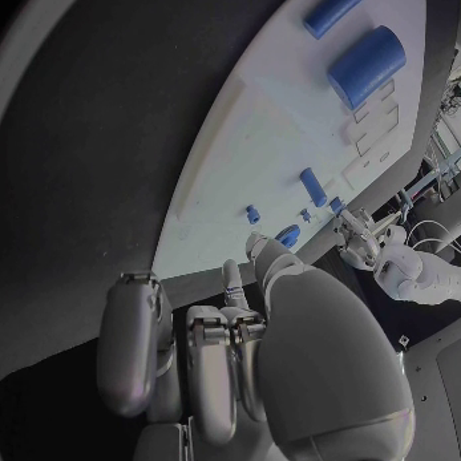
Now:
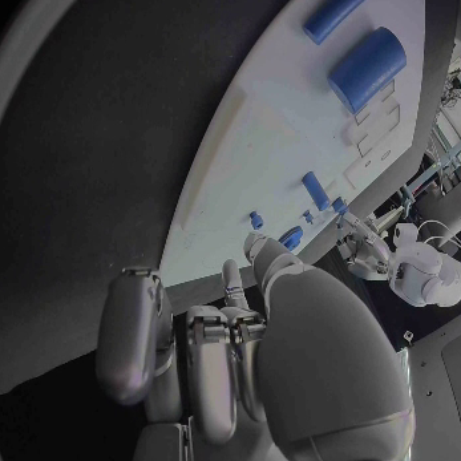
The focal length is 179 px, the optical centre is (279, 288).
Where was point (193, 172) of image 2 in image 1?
[190, 161]
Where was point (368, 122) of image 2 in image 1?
[367, 121]
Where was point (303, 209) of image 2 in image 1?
[300, 207]
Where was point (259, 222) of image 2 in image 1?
[255, 216]
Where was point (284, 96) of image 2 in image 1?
[283, 89]
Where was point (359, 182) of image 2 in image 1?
[357, 183]
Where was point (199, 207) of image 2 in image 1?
[195, 197]
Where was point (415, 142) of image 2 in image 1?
[413, 146]
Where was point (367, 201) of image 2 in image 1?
[365, 203]
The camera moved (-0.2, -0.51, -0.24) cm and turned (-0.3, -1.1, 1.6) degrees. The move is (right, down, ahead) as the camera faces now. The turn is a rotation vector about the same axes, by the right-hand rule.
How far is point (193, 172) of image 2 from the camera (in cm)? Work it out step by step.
Match in image 1: (190, 161)
Lens distortion: too large to triangulate
Depth ~ 11.7 cm
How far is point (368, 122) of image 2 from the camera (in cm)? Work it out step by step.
Match in image 1: (367, 121)
Lens distortion: too large to triangulate
Depth ~ 15.0 cm
